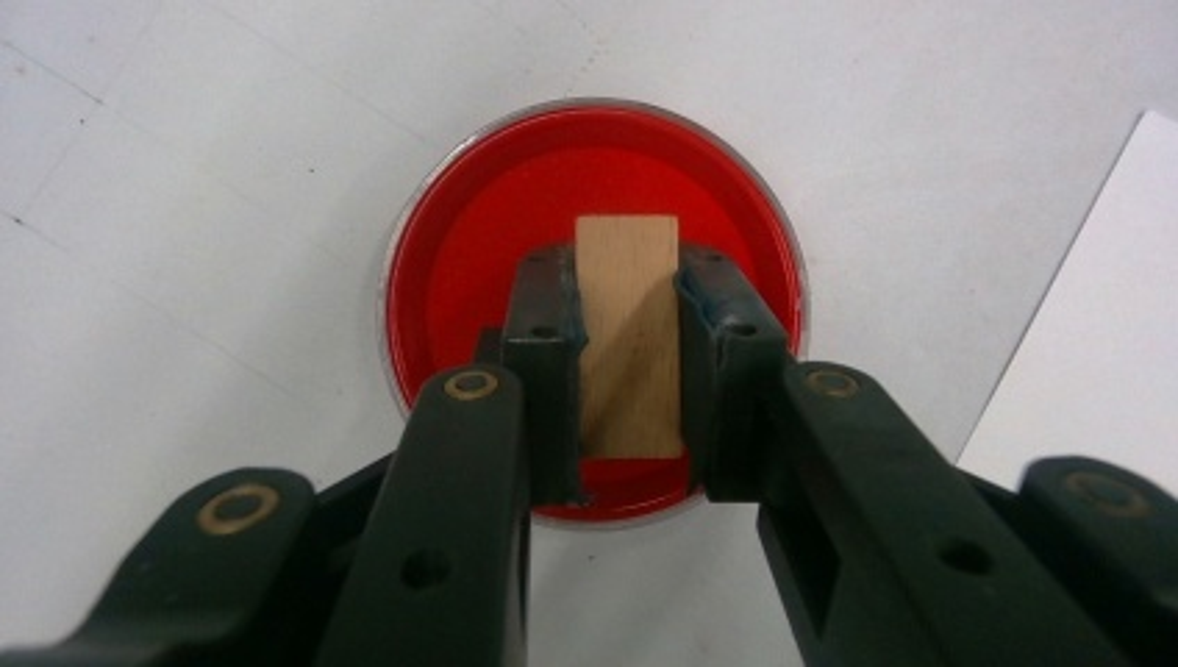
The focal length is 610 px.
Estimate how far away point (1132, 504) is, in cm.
6.0
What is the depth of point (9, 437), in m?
0.127
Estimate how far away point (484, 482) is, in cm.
6.0
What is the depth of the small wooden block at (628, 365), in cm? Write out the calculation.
Real size ≈ 3.9 cm
Opposite edges: (625, 217), (631, 455)
Size in pixels = sqrt((631 - 625)^2 + (455 - 217)^2) = 238 px
Distance from the camera = focal length * real size / size in pixels = 610 * 3.9 / 238 = 10.0 cm
